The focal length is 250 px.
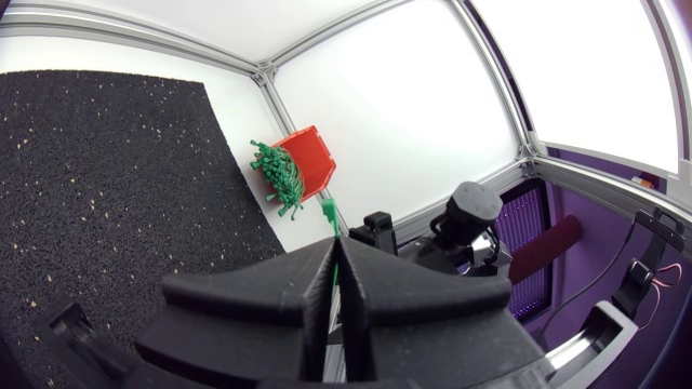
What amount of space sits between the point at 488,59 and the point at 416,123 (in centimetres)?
35.8

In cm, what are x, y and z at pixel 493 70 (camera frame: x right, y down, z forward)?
(53.9, -36.0, 65.5)

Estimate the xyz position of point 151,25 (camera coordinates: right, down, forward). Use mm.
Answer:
(-349, -286, 299)

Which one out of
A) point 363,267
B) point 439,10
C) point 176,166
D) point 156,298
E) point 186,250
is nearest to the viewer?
point 363,267

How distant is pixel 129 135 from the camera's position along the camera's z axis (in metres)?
0.241

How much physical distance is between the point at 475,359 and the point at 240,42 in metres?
0.754

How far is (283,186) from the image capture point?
0.467m

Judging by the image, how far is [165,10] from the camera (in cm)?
30.3

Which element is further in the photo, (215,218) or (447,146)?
(447,146)

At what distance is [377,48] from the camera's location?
735 millimetres

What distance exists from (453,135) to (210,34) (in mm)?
790

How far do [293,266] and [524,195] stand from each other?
3.049m

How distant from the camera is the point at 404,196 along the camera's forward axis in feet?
2.708

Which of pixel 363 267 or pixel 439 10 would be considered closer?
pixel 363 267

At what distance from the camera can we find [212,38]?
1.616ft

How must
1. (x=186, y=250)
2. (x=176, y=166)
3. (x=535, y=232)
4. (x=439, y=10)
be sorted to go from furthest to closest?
(x=535, y=232) → (x=439, y=10) → (x=176, y=166) → (x=186, y=250)

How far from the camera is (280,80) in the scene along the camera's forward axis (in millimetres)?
815

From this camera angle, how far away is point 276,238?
1.586 feet

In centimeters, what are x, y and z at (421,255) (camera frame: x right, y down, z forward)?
(9.6, 9.0, 25.5)

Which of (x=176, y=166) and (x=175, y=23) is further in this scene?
(x=175, y=23)

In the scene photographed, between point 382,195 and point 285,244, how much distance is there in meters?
0.428

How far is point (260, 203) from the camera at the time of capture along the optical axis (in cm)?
49.3

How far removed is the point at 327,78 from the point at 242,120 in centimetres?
34.5
